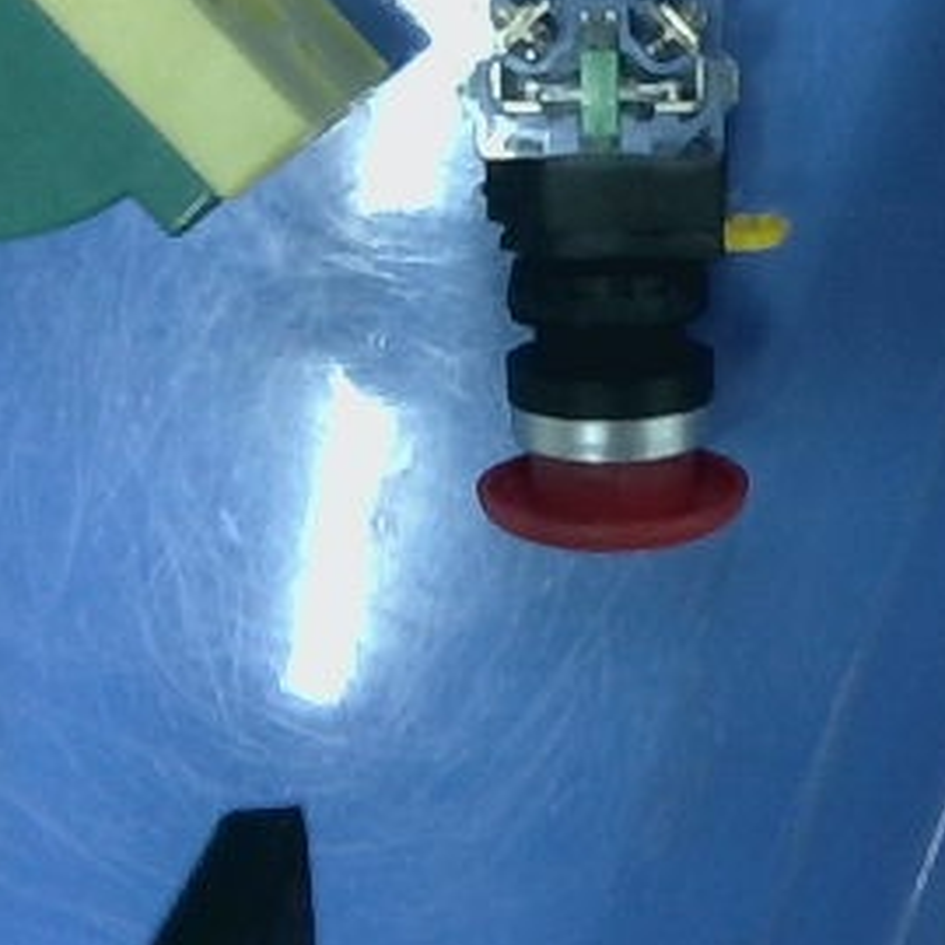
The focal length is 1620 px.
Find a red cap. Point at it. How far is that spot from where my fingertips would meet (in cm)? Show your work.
Where the fingertips would meet: pixel (793, 833), depth ≈ 16.0 cm
Red cap: pixel (561, 505), depth ≈ 22.1 cm
Forward = object depth - fingertip depth = 22.1 - 16.0 = 6.1 cm
Right of the fingertips ≈ -2.7 cm
Down from the fingertips ≈ -2.3 cm
Straight-line distance = sqrt(forward^2 + right^2 + down^2) = sqrt(6.1^2 + (-2.7)^2 + (-2.3)^2) = 7.1 cm
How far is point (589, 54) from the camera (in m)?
0.210
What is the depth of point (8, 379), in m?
0.250
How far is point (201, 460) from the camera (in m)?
0.253
